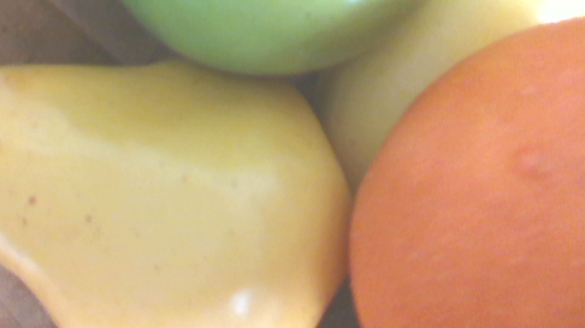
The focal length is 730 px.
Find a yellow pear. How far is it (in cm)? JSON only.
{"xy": [164, 198], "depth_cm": 12.8}
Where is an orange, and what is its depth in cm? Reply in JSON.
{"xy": [470, 225], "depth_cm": 10.4}
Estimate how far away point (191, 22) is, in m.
0.12
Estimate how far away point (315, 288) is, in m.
0.13
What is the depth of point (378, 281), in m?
0.12
